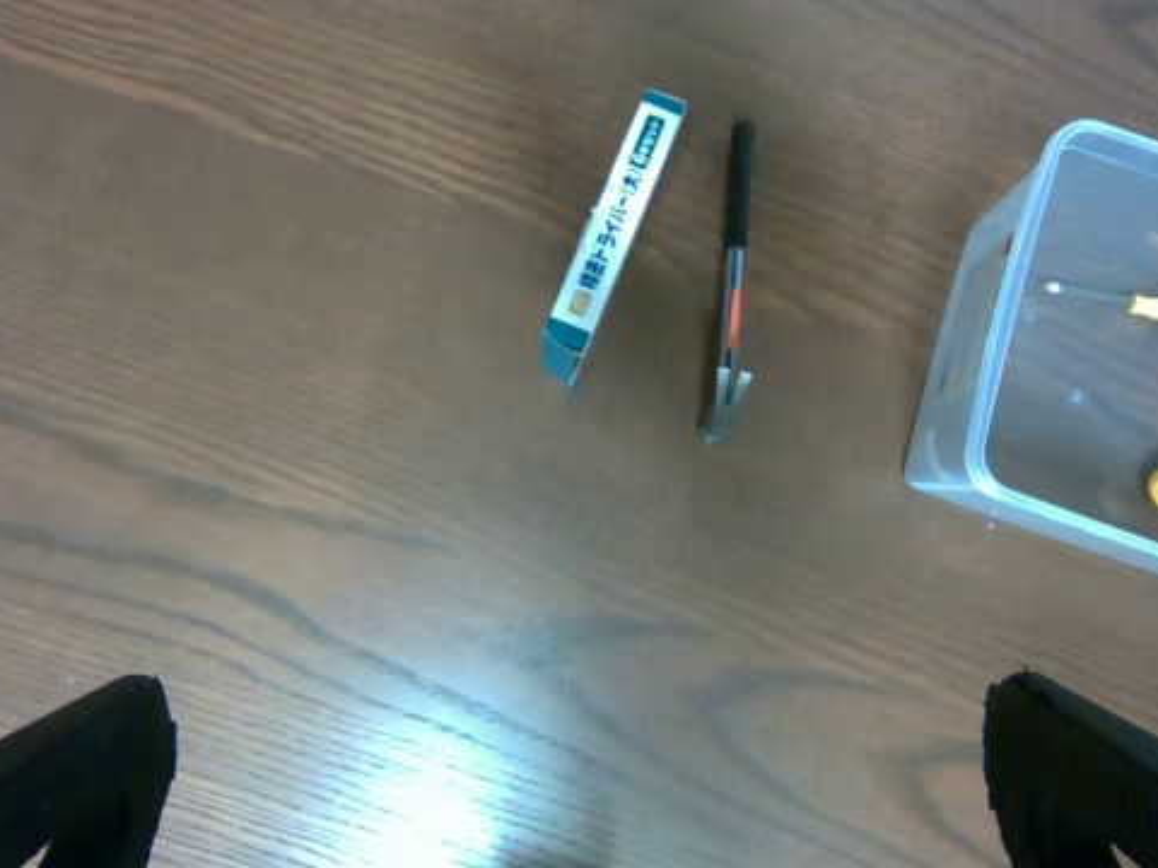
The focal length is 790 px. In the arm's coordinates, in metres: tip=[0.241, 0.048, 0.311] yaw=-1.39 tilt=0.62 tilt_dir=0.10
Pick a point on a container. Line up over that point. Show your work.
Container: pixel (1069, 394)
Going straight down, the gripper lands at: (558, 596)
Gap right in the picture ≈ 0.287 m
Gap up in the picture ≈ 0.115 m
Picture right, in the arm's axes = (cos(yaw), sin(yaw)) = (cos(-1.39), sin(-1.39)) = (0.180, -0.984)
Picture up, in the arm's axes = (-sin(yaw), cos(yaw)) = (0.984, 0.180)
Move = gap right × picture right + gap up × picture up = 0.287 × (0.180, -0.984) + 0.115 × (0.984, 0.180) = (0.165, -0.262) m
Target = tip + move = (0.241, 0.048) + (0.165, -0.262) = (0.406, -0.214) m
Length of the move = √(0.165² + (-0.262)²) = 0.310 m
Lined up before moving (within 0.02 m)? 0.310 ≥ 0.02, so no
